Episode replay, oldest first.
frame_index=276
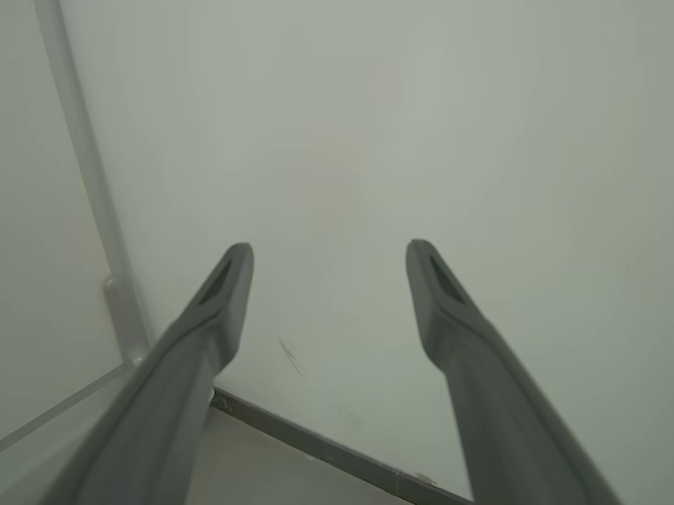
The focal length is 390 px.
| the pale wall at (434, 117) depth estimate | 13.5in. |
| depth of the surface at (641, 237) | 12.2in. |
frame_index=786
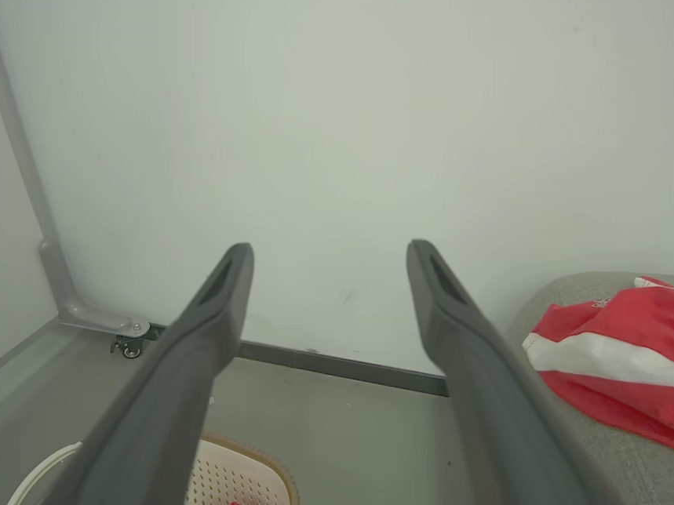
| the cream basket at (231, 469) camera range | 17.0in. |
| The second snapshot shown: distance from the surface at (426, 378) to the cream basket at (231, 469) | 14.0in. |
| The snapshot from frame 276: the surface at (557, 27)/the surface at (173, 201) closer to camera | The surface at (557, 27). |
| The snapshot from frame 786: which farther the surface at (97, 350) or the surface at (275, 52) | The surface at (97, 350). |
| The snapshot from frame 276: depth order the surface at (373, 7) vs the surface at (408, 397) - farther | The surface at (408, 397). |
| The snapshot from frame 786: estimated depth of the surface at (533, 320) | 18.7in. |
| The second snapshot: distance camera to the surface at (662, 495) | 9.7in. |
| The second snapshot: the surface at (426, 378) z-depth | 25.8in. |
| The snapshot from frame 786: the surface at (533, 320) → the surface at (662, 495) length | 9.5in. |
